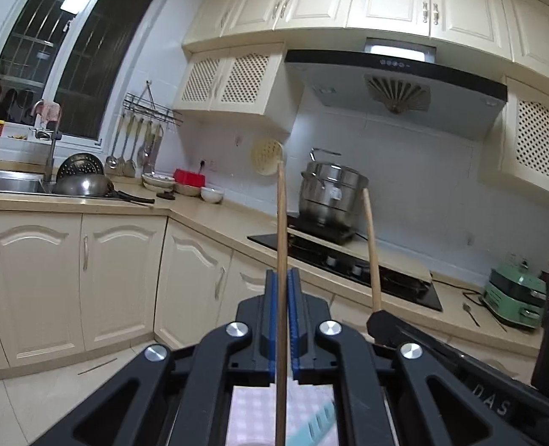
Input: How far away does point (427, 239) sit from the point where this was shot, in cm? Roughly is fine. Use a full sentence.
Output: The camera is separated from point (427, 239) by 112 cm.
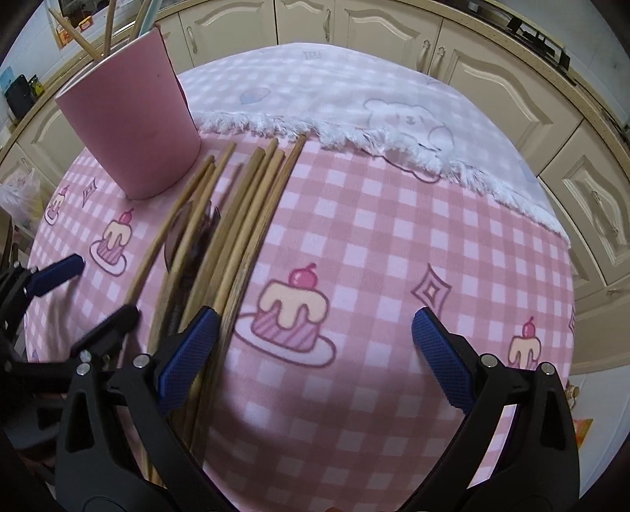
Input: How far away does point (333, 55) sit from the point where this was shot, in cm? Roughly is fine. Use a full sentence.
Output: The camera is separated from point (333, 55) by 23 cm.
